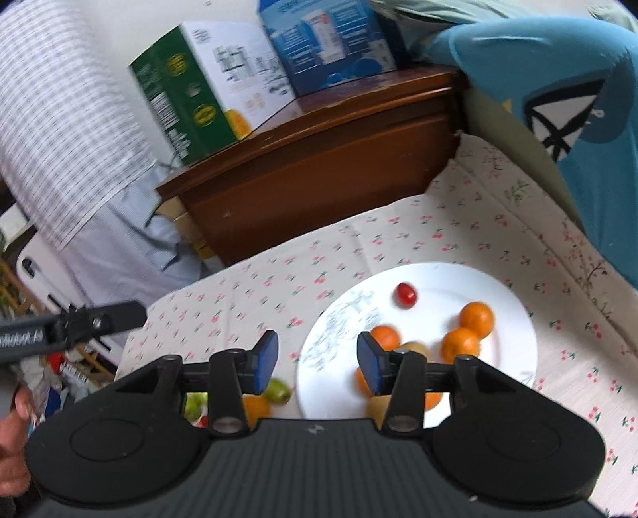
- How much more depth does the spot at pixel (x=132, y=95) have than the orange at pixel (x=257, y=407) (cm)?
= 41.2
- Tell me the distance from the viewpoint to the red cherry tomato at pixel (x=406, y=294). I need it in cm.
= 26.7
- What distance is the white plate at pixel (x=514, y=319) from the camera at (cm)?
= 20.2
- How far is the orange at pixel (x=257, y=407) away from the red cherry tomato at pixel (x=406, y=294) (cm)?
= 16.8
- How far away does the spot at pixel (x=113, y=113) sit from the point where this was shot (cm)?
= 53.3
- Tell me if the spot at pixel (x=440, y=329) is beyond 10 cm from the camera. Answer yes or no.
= yes
